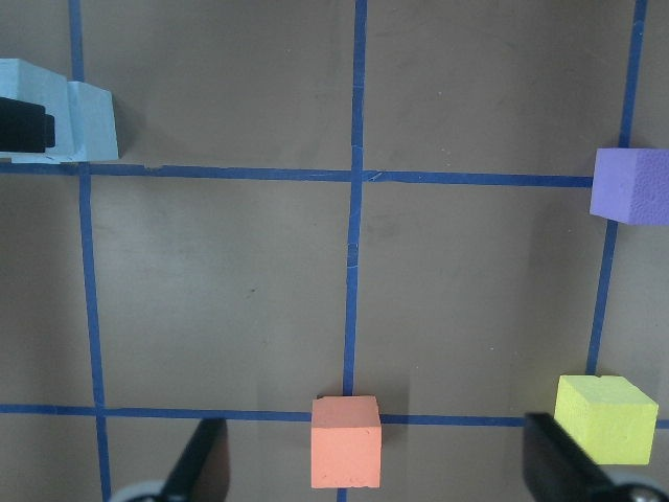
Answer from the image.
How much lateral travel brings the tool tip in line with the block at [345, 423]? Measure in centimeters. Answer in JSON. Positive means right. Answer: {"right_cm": -0.7}
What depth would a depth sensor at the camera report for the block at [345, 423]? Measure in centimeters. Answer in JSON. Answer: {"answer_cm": 42.0}
